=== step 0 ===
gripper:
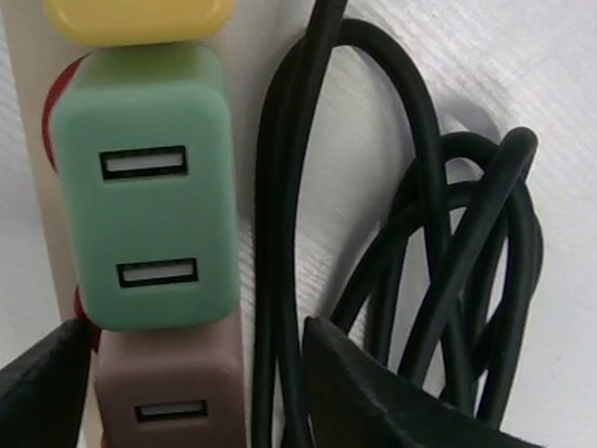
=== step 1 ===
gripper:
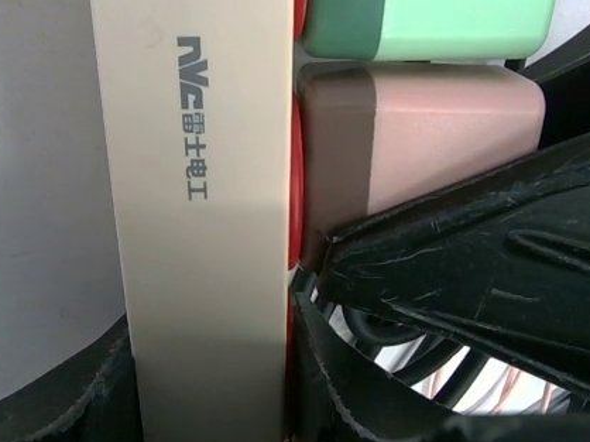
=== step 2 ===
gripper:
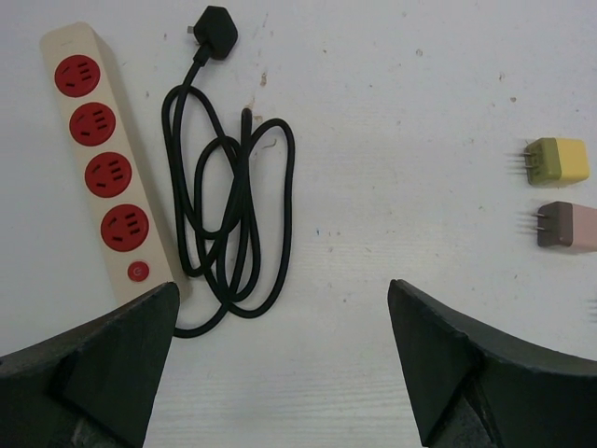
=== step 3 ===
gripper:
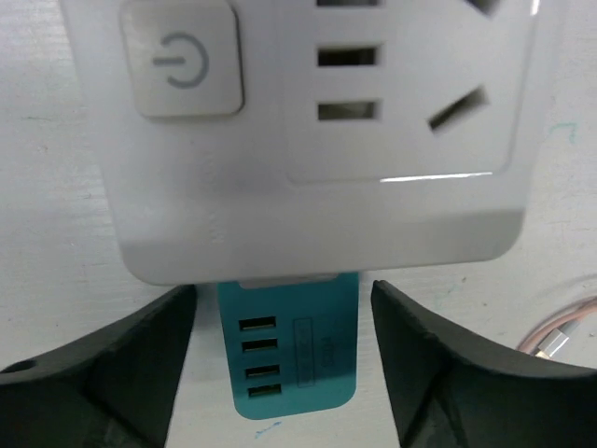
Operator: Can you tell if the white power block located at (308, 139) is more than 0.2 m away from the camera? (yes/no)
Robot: no
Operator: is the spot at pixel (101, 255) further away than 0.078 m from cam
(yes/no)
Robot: yes
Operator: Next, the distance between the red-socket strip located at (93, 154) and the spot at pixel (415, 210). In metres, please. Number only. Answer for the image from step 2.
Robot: 0.275
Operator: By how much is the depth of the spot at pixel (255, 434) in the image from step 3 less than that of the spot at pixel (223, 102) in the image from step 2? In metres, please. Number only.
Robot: 0.147
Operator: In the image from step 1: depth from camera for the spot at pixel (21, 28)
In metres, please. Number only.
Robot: 0.104
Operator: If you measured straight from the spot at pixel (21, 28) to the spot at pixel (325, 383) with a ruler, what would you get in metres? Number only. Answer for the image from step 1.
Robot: 0.088
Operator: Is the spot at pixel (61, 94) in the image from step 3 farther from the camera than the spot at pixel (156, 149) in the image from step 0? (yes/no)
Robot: yes
